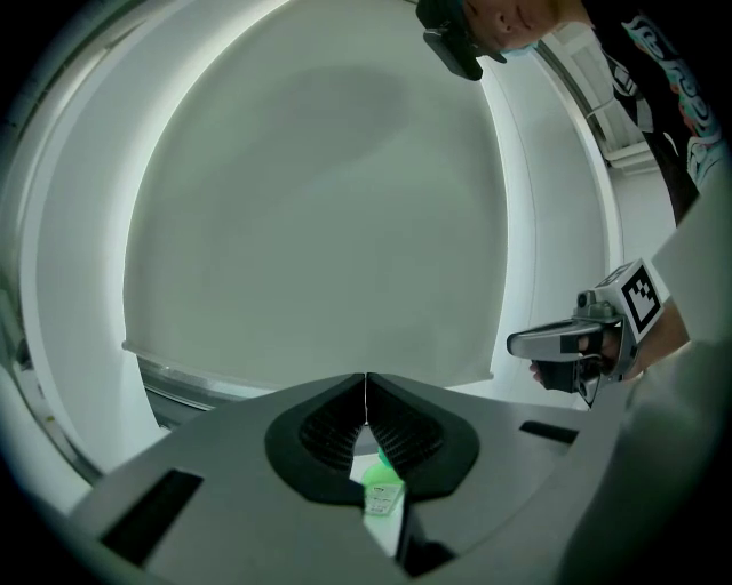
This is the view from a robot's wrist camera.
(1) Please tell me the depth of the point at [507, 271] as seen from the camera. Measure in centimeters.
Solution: Looks like 32.0 centimeters.
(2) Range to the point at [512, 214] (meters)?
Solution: The point at [512, 214] sits about 0.303 meters away.
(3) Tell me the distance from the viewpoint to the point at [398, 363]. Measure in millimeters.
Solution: 287 millimeters.
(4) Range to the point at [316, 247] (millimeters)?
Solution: It's roughly 244 millimeters from the lens.
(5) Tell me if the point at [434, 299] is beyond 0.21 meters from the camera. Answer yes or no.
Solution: yes
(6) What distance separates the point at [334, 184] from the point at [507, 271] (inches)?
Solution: That's roughly 15.3 inches.
